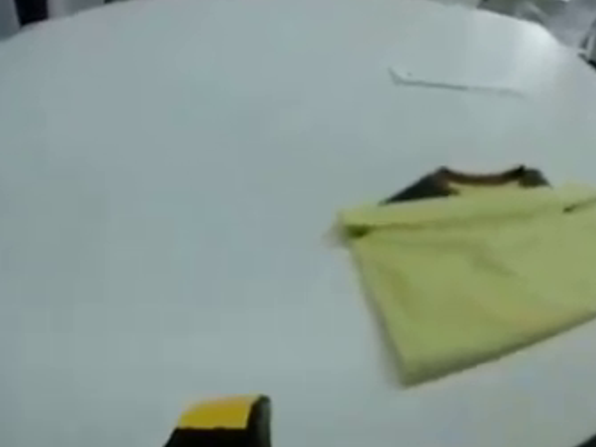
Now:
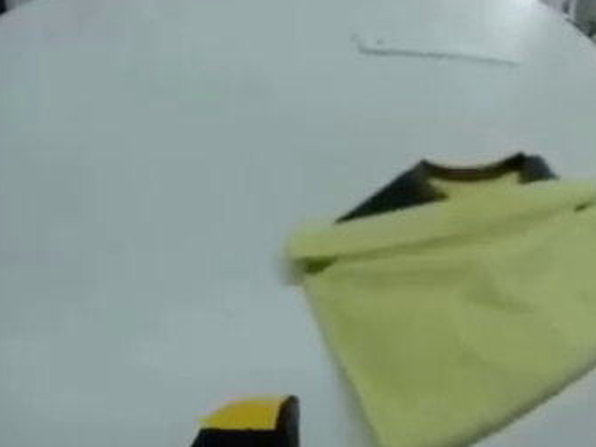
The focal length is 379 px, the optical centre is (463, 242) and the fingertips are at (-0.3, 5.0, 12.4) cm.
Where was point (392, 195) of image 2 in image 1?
[418, 189]
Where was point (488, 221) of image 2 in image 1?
[491, 213]
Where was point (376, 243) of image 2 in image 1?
[406, 219]
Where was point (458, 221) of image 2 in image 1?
[468, 210]
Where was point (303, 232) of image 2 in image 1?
[352, 209]
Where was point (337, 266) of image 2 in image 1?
[374, 234]
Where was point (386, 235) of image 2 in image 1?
[414, 215]
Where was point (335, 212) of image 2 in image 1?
[376, 198]
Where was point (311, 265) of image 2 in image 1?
[355, 232]
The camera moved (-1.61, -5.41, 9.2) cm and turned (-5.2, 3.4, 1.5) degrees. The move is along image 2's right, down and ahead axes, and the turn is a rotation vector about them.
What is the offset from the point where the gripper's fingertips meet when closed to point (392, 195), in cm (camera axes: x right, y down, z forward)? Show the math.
In image 1: (418, 189)
Lens distortion: small
With the camera's turn undone = (418, 189) rotated by (5.2, -3.4, -1.5) degrees = (392, 154)
Shift in y = 154 - 195 = -41 px
Pixels from centre = 154 - 242 = -88 px
Depth = (focal length * move down - pixels from centre * move ahead) / shift = (379 * (-5.41) - (-88) * 9.2) / (-41) = (-2050.39 - (-809.6)) / (-41) = -1240.79 / (-41) = 30.3 cm
Right of the camera ~ -5.8 cm
Down from the camera ~ -3.9 cm
Offset = (right, down, depth) - fingertips = (-5.8, -3.9, 30.3) - (-0.3, 5.0, 12.4) = (-5.5, -8.9, 17.9) cm
Between the fingers? no
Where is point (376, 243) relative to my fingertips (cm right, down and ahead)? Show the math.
In image 1: (406, 219)
Lens distortion: small
With the camera's turn undone = (406, 219) rotated by (5.2, -3.4, -1.5) degrees = (381, 186)
Shift in y = 186 - 243 = -57 px
Pixels from centre = 186 - 242 = -56 px
Depth = (focal length * move down - pixels from centre * move ahead) / shift = (379 * (-5.41) - (-56) * 9.2) / (-57) = (-2050.39 - (-515.2)) / (-57) = -1535.19 / (-57) = 26.9 cm
Right of the camera = (x - centre x) * depth / focal length = (376 - 463) * 26.9 / 379 = -6.2 cm
Down from the camera = (y - centre y) * depth / focal length = (243 - 242) * 26.9 / 379 = 0.1 cm
Offset = (right, down, depth) - fingertips = (-6.2, 0.1, 26.9) - (-0.3, 5.0, 12.4) = (-5.9, -4.9, 14.5) cm
Between the fingers? no
